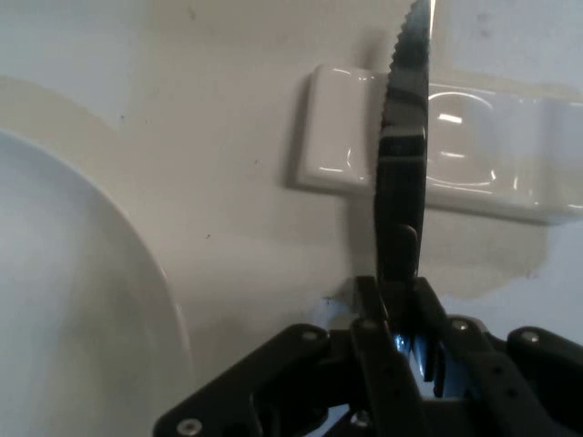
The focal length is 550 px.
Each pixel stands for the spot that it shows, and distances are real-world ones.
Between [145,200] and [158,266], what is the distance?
3.2cm

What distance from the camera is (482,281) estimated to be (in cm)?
21.1

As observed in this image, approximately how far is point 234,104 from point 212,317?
8.1 cm

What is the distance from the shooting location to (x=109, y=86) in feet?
0.685

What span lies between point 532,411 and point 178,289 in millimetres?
140

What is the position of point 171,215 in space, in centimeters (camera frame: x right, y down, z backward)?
(-4.6, -0.1, -20.8)

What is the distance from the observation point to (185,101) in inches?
8.24

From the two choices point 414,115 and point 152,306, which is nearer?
point 414,115

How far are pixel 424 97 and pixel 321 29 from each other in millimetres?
61

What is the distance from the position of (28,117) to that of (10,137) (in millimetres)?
23

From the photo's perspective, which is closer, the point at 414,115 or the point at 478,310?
the point at 414,115

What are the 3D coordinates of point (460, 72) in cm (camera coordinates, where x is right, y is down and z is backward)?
(6.4, -5.6, -21.2)

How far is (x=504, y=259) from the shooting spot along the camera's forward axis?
0.212m

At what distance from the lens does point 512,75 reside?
0.698 feet

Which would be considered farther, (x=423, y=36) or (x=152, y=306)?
(x=152, y=306)

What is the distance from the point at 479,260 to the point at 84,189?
147 mm

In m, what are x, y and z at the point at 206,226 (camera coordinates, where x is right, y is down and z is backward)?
(-0.033, 0.003, -0.209)

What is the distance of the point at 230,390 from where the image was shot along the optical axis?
0.371ft

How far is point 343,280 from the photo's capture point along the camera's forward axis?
210 millimetres

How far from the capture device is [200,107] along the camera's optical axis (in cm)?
21.0

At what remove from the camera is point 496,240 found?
212 millimetres
